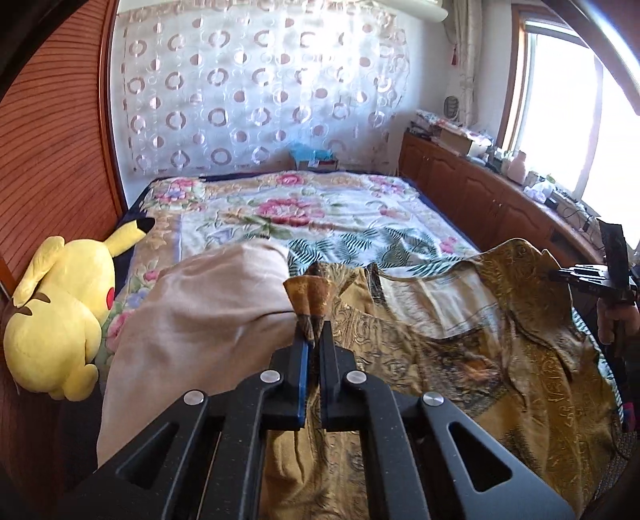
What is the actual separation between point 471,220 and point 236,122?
172.0 cm

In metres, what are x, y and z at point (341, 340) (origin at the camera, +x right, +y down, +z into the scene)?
(0.024, 0.061, 0.210)

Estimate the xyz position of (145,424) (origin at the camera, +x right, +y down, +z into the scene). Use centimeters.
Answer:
(-11.4, 10.4, 11.4)

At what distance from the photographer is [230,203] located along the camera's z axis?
3.031 ft

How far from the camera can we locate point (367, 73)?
1.40 metres

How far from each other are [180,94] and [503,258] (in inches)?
74.10

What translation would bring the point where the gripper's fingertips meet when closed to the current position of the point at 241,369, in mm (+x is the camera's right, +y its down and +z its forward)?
(-48, 30, 19)

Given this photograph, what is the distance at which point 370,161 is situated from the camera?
75.64 inches

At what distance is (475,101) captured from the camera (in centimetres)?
132.0

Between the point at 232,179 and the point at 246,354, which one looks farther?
the point at 232,179

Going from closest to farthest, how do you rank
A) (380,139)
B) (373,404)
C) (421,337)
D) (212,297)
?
(373,404), (212,297), (421,337), (380,139)

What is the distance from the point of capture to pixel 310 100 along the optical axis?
148.4cm

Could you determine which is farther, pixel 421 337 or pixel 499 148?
pixel 499 148

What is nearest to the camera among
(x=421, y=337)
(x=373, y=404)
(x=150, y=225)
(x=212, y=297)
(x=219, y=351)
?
(x=373, y=404)

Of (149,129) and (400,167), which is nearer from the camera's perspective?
(149,129)

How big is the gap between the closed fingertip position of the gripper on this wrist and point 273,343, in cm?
4.8

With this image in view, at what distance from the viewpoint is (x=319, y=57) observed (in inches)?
49.59

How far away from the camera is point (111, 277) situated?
0.39 meters

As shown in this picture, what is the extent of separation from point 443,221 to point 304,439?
45.87 inches

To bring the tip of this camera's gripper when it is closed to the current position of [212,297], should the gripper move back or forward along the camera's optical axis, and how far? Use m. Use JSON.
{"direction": "forward", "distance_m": 0.057}

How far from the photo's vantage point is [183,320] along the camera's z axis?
16.9 cm

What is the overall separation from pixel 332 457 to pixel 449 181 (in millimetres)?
1822

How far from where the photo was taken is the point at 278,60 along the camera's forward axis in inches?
47.98

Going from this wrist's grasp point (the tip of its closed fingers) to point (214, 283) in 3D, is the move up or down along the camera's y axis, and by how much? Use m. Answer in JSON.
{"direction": "up", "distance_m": 0.024}

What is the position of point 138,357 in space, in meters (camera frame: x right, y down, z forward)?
(-0.132, 0.066, 0.145)

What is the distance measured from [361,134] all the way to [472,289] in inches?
72.45

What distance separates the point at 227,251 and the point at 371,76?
1950 mm
